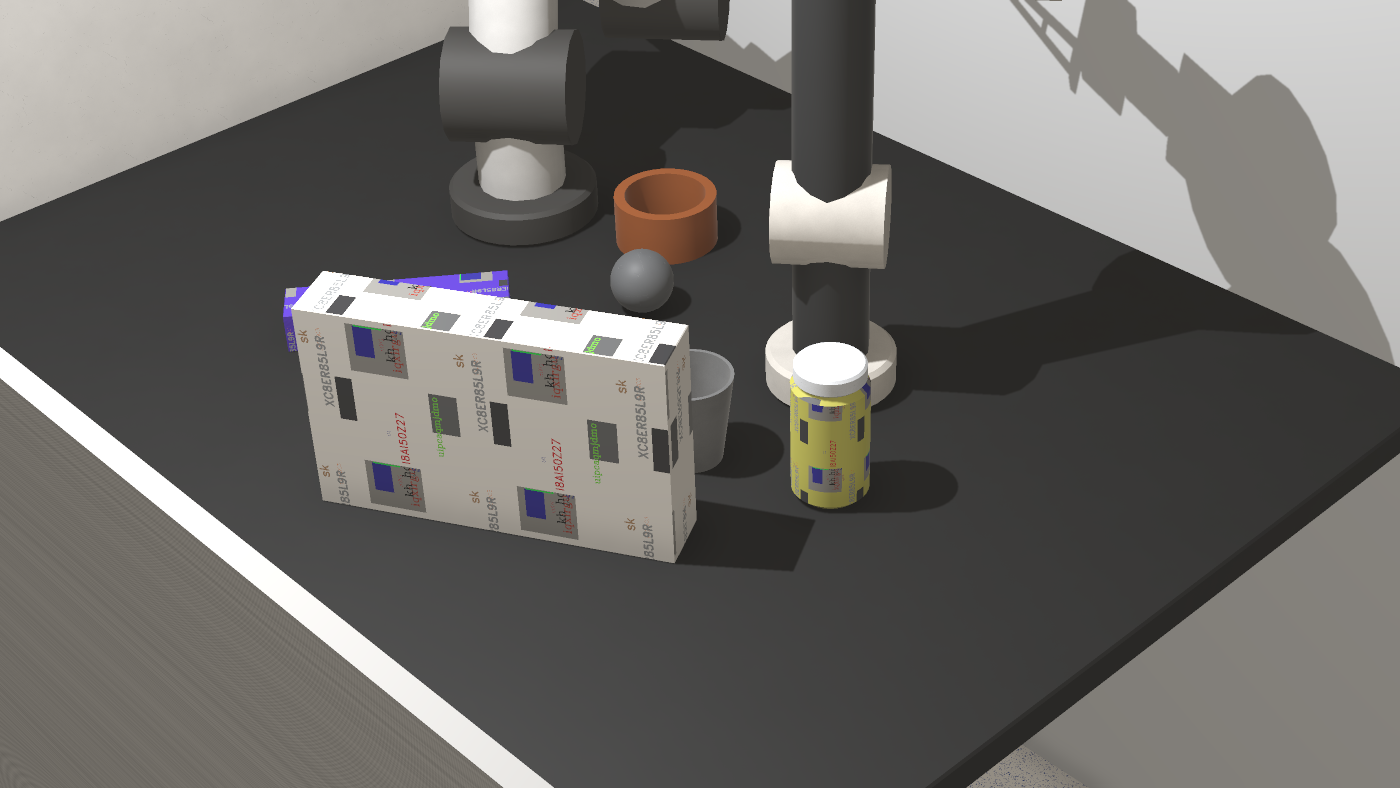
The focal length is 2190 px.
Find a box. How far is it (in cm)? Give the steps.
Position in the image: (500, 413)
Edge pixels: (304, 388), (693, 445)
Apparent size = sqrt((693 - 304)^2 + (445 - 388)^2) = 393 px
True size ≈ 30.4 cm
Distance from the camera = focal length * true size / apparent size = 2190 * 30.4 / 393 = 169.4 cm
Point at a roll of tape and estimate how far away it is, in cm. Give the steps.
Position in the image: (667, 214)
Edge pixels: (615, 218), (716, 215)
Apparent size = sqrt((716 - 615)^2 + (218 - 215)^2) = 101 px
True size ≈ 9.3 cm
Distance from the camera = focal length * true size / apparent size = 2190 * 9.3 / 101 = 201.7 cm
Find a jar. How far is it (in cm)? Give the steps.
Position in the image: (830, 425)
Edge pixels: (830, 342), (830, 508)
Apparent size = 508 - 342 = 166 px
True size ≈ 13.2 cm
Distance from the camera = focal length * true size / apparent size = 2190 * 13.2 / 166 = 174.1 cm
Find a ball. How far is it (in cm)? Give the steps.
Position in the image: (642, 280)
Edge pixels: (619, 258), (664, 302)
Apparent size = sqrt((664 - 619)^2 + (302 - 258)^2) = 63 px
True size ≈ 5.6 cm
Distance from the camera = focal length * true size / apparent size = 2190 * 5.6 / 63 = 194.7 cm
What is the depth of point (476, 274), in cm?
195.2
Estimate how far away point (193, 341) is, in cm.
194.7
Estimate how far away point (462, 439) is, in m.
1.67
